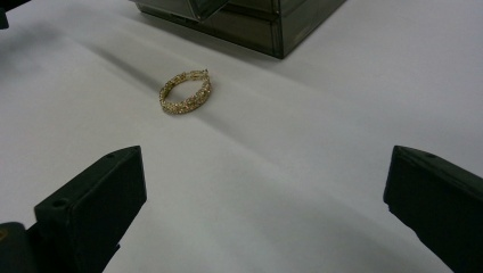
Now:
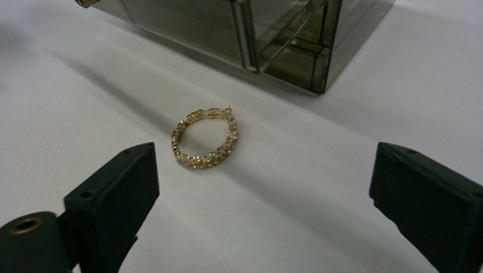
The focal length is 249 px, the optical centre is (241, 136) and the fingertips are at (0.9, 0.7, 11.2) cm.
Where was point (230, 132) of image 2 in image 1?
[204, 86]
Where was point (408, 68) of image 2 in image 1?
[359, 36]
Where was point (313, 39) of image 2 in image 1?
[268, 9]
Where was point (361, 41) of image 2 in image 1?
[322, 16]
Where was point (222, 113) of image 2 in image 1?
[201, 74]
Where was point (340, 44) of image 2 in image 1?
[290, 12]
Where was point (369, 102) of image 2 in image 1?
[321, 63]
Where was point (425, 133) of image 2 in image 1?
[362, 84]
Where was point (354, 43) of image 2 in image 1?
[313, 16]
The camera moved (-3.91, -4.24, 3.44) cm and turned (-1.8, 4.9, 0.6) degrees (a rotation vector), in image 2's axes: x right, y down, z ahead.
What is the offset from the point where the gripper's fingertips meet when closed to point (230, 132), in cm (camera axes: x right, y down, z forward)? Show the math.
In image 1: (204, 86)
Lens distortion: small
Corrected for the turn = (204, 86) rotated by (1.8, -4.9, -0.6) degrees = (181, 77)
Disparity in y = 77 - 132 = -55 px
Pixels from centre = 77 - 136 = -59 px
Depth = (focal length * move down - pixels from centre * move ahead) / disparity = (249 * (-4.24) - (-59) * 3.44) / (-55) = (-1055.76 - (-202.96)) / (-55) = -852.8 / (-55) = 15.5 cm
Right of the camera = (x - centre x) * depth / focal length = (230 - 241) * 15.5 / 249 = -0.7 cm
Down from the camera = (y - centre y) * depth / focal length = (132 - 136) * 15.5 / 249 = -0.2 cm
From the fingertips = (right, down, depth) - fingertips = (-0.7, -0.2, 15.5) - (0.9, 0.7, 11.2) = (-1.6, -0.9, 4.3) cm
Between the fingers? no
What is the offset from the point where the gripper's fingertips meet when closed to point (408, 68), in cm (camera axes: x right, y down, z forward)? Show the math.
In image 1: (359, 36)
Lens distortion: small
Corrected for the turn = (359, 36) rotated by (1.8, -4.9, -0.6) degrees = (334, 29)
Disparity in x = 334 - 408 = -74 px
Pixels from centre = 334 - 241 = 93 px
Depth = (focal length * move right - pixels from centre * move ahead) / disparity = (249 * (-3.91) - 93 * 3.44) / (-74) = (-973.59 - 319.92) / (-74) = -1293.51 / (-74) = 17.5 cm
Right of the camera = (x - centre x) * depth / focal length = (408 - 241) * 17.5 / 249 = 11.7 cm
Down from the camera = (y - centre y) * depth / focal length = (68 - 136) * 17.5 / 249 = -4.8 cm
From the fingertips = (right, down, depth) - fingertips = (11.7, -4.8, 17.5) - (0.9, 0.7, 11.2) = (10.8, -5.5, 6.3) cm
Between the fingers? no
